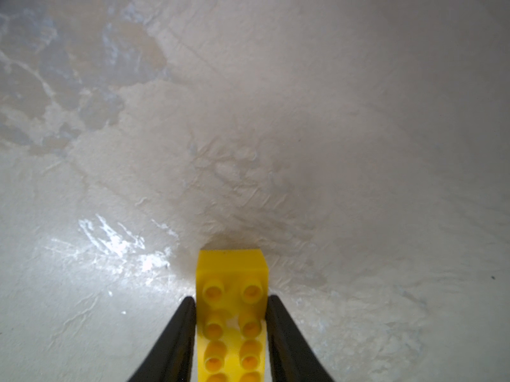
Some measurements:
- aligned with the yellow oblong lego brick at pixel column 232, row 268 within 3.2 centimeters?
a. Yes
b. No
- a
